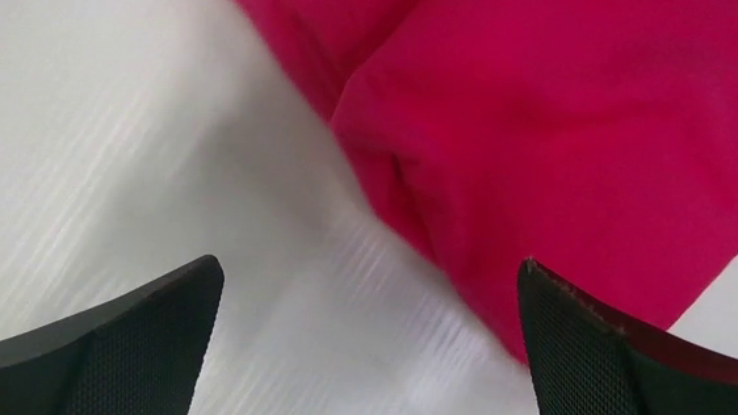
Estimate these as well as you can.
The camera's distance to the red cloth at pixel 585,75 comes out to 22cm.
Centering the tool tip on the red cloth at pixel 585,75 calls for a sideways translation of 9cm right.
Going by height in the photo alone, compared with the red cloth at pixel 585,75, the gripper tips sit lower.
